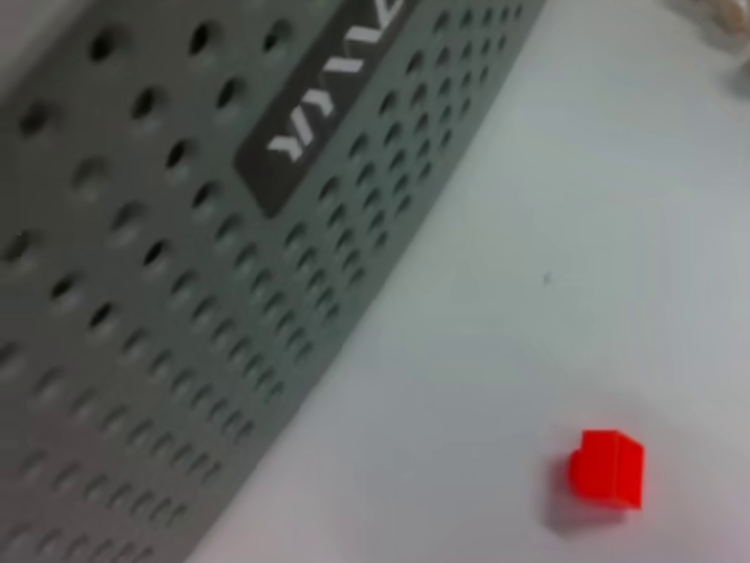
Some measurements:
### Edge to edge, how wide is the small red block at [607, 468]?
About 0.018 m.

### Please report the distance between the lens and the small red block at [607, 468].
About 0.189 m.

